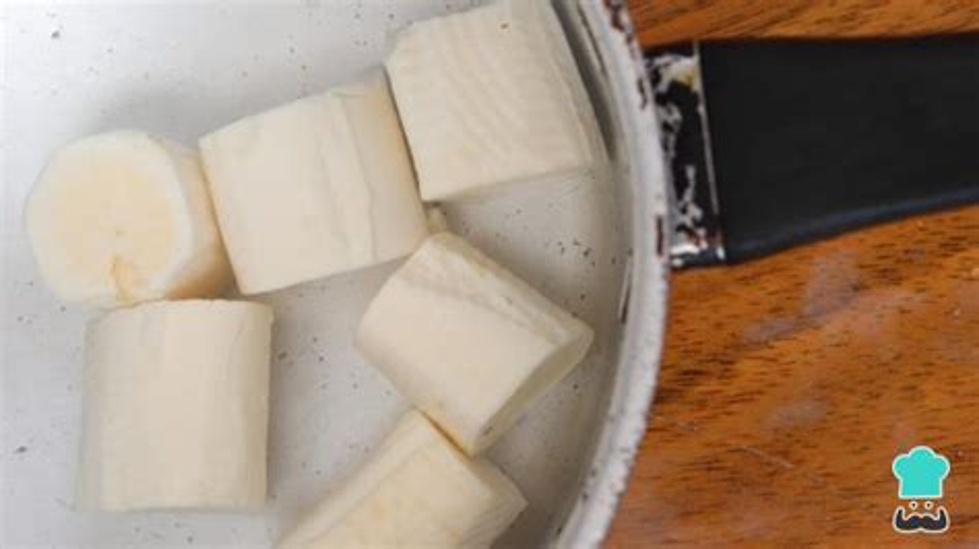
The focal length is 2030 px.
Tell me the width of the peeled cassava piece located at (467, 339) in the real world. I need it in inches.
approximately 2in
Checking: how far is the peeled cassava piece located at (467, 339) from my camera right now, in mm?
approximately 598mm
